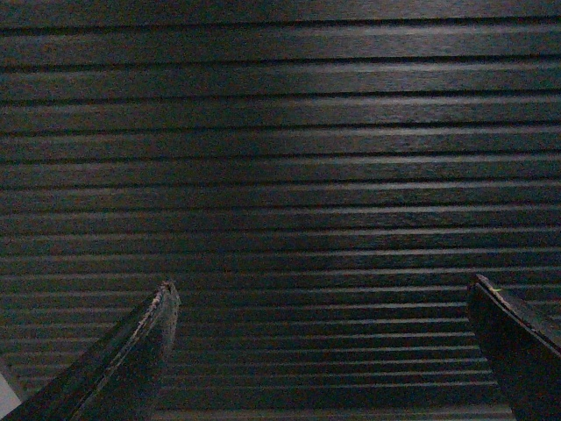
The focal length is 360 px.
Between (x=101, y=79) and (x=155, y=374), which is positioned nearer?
(x=155, y=374)

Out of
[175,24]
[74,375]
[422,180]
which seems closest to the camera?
[74,375]

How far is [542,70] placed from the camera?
0.795 ft

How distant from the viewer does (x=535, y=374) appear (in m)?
0.075

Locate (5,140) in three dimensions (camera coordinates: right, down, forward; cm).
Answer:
(-21.4, -5.9, 26.5)

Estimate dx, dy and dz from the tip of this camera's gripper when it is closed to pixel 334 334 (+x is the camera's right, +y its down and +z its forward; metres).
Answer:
(0.039, 0.098, 0.266)

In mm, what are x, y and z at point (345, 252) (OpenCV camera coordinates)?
(51, 30, 316)

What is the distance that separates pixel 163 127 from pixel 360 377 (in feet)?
1.102

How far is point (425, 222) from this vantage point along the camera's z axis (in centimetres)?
30.1

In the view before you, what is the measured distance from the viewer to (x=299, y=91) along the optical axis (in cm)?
24.6

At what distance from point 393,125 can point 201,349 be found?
293 mm

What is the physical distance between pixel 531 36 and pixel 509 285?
220mm

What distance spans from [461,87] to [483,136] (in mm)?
44

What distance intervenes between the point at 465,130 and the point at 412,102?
48 millimetres

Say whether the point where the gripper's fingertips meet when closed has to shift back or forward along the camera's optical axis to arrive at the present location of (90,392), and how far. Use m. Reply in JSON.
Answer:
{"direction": "back", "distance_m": 0.037}

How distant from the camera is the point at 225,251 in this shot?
0.314m

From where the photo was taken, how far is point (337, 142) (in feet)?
0.868

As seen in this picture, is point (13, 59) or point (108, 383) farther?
point (13, 59)

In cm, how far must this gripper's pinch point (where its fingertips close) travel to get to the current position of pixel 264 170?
18.6

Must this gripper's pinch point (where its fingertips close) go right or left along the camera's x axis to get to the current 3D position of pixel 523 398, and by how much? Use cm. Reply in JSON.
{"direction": "right", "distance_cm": 4.4}

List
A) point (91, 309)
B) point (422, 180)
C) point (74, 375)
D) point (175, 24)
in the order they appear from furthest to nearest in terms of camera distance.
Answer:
point (91, 309)
point (422, 180)
point (175, 24)
point (74, 375)

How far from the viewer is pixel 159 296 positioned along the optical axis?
0.090 meters

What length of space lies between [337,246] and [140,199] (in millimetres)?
171

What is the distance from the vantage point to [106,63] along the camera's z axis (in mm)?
237

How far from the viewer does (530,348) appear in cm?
7.5

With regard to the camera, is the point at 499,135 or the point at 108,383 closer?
the point at 108,383

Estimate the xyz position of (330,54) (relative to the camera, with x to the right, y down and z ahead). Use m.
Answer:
(0.027, -0.109, 0.233)
